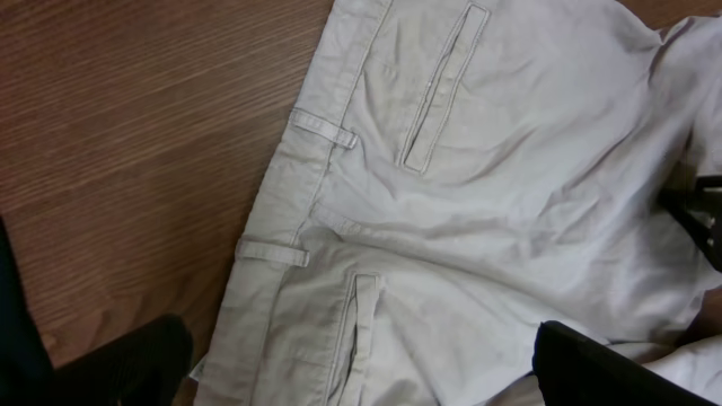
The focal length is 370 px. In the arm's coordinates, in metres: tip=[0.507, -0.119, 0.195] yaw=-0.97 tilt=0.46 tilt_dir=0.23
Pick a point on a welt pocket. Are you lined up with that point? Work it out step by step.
Welt pocket: pixel (440, 90)
Where the gripper would land: (316, 238)
Offset right in the image ≈ 0.102 m
Offset up in the image ≈ 0.122 m
Image right, in the arm's axes = (cos(yaw), sin(yaw)) = (cos(-0.97), sin(-0.97)) = (0.565, -0.825)
Image up, in the arm's axes = (-sin(yaw), cos(yaw)) = (0.825, 0.565)
Move = offset right · image right + offset up · image up = 0.102 · (0.565, -0.825) + 0.122 · (0.825, 0.565) = (0.158, -0.015) m
New position = tip + move = (0.507, -0.119) + (0.158, -0.015) = (0.665, -0.134) m
Distance to move = √(0.158² + (-0.015)²) = 0.159 m
Lined up (within 0.02 m)? 0.159 ≥ 0.02, so no
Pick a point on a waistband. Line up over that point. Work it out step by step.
Waistband: pixel (299, 186)
Where the gripper would land: (316, 238)
Offset right in the image ≈ -0.013 m
Offset up in the image ≈ 0.041 m
Image right, in the arm's axes = (cos(yaw), sin(yaw)) = (cos(-0.97), sin(-0.97)) = (0.565, -0.825)
Image up, in the arm's axes = (-sin(yaw), cos(yaw)) = (0.825, 0.565)
Move = offset right · image right + offset up · image up = -0.013 · (0.565, -0.825) + 0.041 · (0.825, 0.565) = (0.026, 0.034) m
New position = tip + move = (0.507, -0.119) + (0.026, 0.034) = (0.533, -0.085) m
Distance to move = √(0.026² + 0.034²) = 0.043 m
Lined up before the move (within 0.02 m)? 0.043 ≥ 0.02, so no
